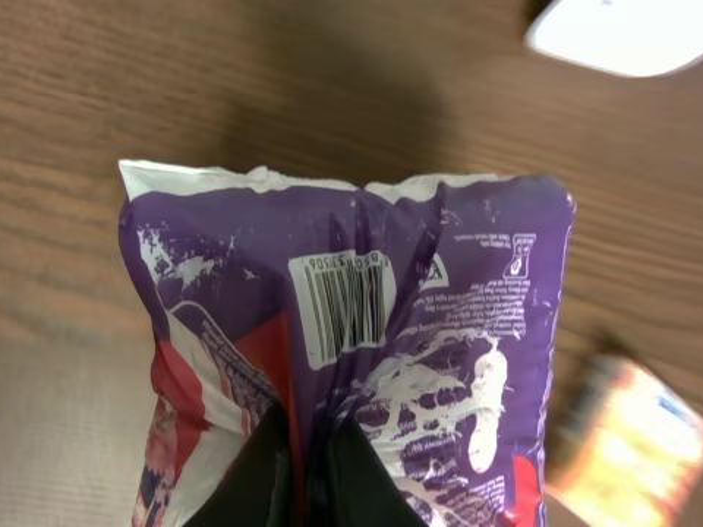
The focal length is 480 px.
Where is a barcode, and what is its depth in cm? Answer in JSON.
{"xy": [346, 283], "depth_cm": 9.4}
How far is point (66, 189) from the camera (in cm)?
19.2
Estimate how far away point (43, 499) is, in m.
0.18
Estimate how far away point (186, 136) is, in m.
0.20
